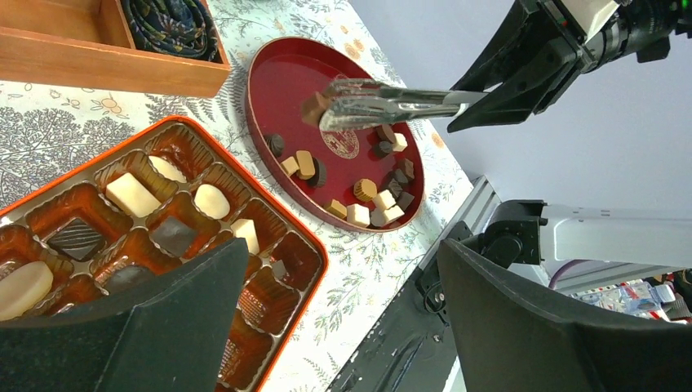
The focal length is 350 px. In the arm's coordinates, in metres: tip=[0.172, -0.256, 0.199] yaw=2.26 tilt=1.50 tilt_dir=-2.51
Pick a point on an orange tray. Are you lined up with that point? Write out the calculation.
Orange tray: at (275, 297)
Spot straight below the gripper: (191, 333)
Error right in the image ≈ 0.052 m
Error up in the image ≈ 0.031 m
Image right, in the arm's axes = (cos(yaw), sin(yaw)) = (cos(2.26), sin(2.26)) = (-0.636, 0.772)
Image up, in the arm's axes = (-sin(yaw), cos(yaw)) = (-0.772, -0.636)
Move = error right × image right + error up × image up = 0.052 × (-0.636, 0.772) + 0.031 × (-0.772, -0.636) = (-0.057, 0.020) m
Target = tip + move = (0.172, -0.256) + (-0.057, 0.020) = (0.115, -0.236) m
Length of the move = √((-0.057)² + 0.020²) = 0.060 m
Lined up (within 0.02 m)? 0.060 ≥ 0.02, so no
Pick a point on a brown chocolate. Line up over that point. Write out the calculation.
Brown chocolate: at (318, 180)
Spot straight below the gripper: (191, 333)
Error right in the image ≈ 0.091 m
Error up in the image ≈ 0.179 m
Image right, in the arm's axes = (cos(yaw), sin(yaw)) = (cos(2.26), sin(2.26)) = (-0.636, 0.772)
Image up, in the arm's axes = (-sin(yaw), cos(yaw)) = (-0.772, -0.636)
Move = error right × image right + error up × image up = 0.091 × (-0.636, 0.772) + 0.179 × (-0.772, -0.636) = (-0.196, -0.044) m
Target = tip + move = (0.172, -0.256) + (-0.196, -0.044) = (-0.024, -0.300) m
Length of the move = √((-0.196)² + (-0.044)²) = 0.201 m
Lined up already (within 0.02 m)? 0.201 ≥ 0.02, so no
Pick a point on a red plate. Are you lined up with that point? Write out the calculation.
Red plate: at (296, 65)
Spot straight below the gripper: (191, 333)
Error right in the image ≈ 0.051 m
Error up in the image ≈ 0.373 m
Image right, in the arm's axes = (cos(yaw), sin(yaw)) = (cos(2.26), sin(2.26)) = (-0.636, 0.772)
Image up, in the arm's axes = (-sin(yaw), cos(yaw)) = (-0.772, -0.636)
Move = error right × image right + error up × image up = 0.051 × (-0.636, 0.772) + 0.373 × (-0.772, -0.636) = (-0.320, -0.198) m
Target = tip + move = (0.172, -0.256) + (-0.320, -0.198) = (-0.148, -0.454) m
Length of the move = √((-0.320)² + (-0.198)²) = 0.376 m
Lined up (within 0.02 m)? 0.376 ≥ 0.02, so no
